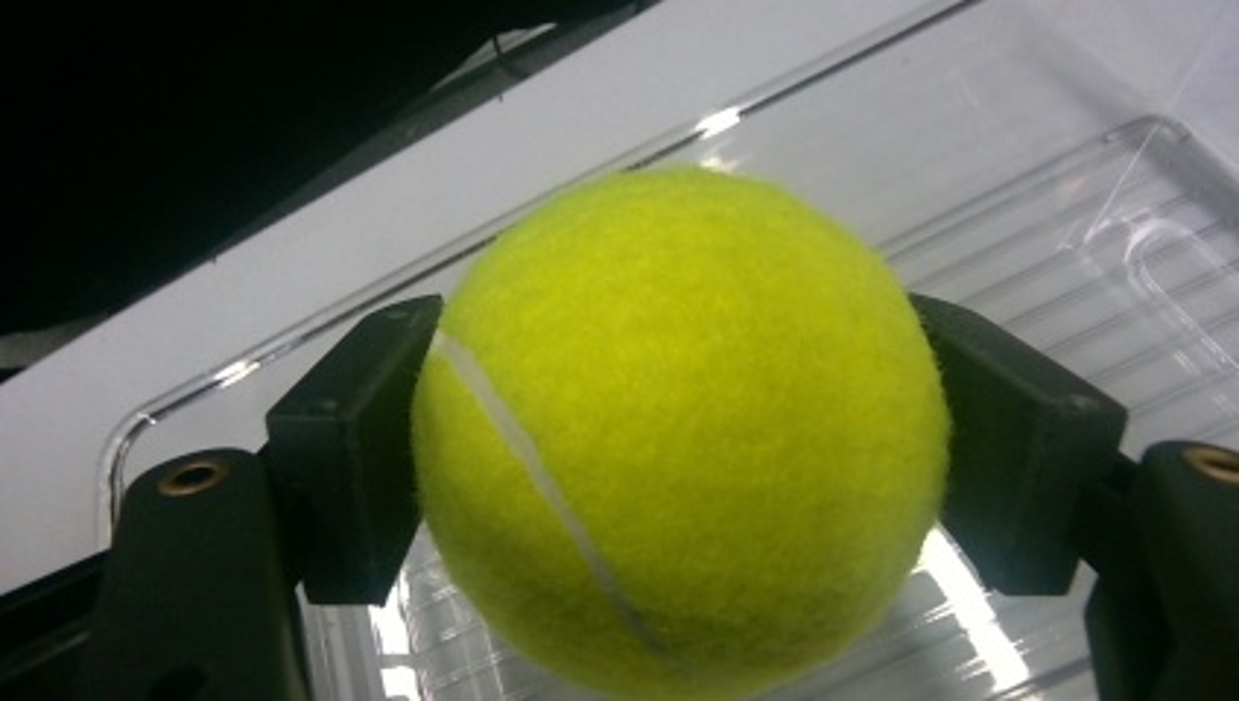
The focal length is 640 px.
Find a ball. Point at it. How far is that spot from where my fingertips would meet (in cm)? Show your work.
Where the fingertips would meet: pixel (668, 387), depth: about 11.2 cm
Ball: pixel (682, 422), depth: about 6.3 cm
Forward = object depth - fingertip depth = 6.3 - 11.2 = -4.9 cm
Right of the fingertips: about -0.3 cm
Down from the fingertips: about 0.1 cm
Distance = sqrt(forward^2 + right^2 + down^2) = sqrt((-4.9)^2 + (-0.3)^2 + 0.1^2) = 4.9 cm
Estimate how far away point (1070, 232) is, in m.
0.166
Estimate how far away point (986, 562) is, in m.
0.078
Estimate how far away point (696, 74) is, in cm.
22.0
